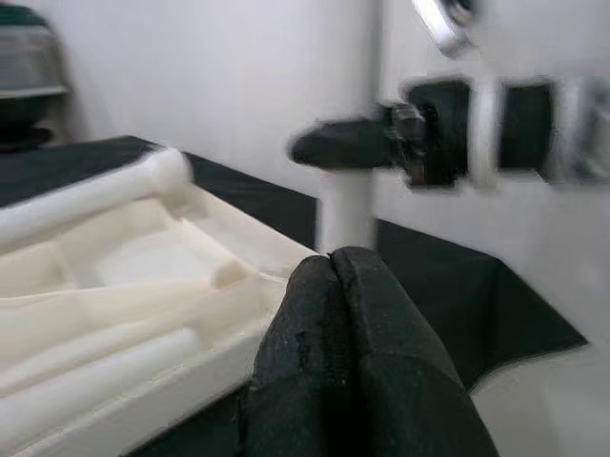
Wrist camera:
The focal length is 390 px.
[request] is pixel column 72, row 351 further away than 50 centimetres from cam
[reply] no
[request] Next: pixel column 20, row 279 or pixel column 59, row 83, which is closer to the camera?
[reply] pixel column 20, row 279
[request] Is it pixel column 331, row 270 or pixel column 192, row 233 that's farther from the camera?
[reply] pixel column 192, row 233
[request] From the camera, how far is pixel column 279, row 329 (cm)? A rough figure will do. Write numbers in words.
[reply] seven centimetres
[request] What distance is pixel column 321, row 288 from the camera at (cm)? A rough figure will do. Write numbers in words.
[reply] seven centimetres
